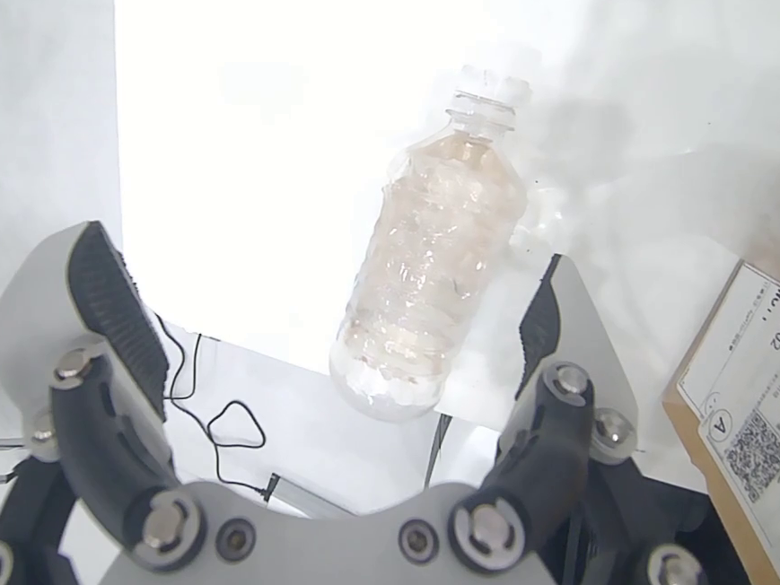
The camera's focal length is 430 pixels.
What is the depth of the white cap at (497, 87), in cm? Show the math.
Actual size ≈ 3.6 cm
Edge pixels: (460, 76), (528, 97)
Apparent size = √((528 - 460)² + (97 - 76)²) = 71 px
Depth = focal length · actual size / apparent size = 430 · 3.6 / 71 = 21.8 cm
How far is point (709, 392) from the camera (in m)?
0.199
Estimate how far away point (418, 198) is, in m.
0.247
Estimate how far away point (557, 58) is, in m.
0.204
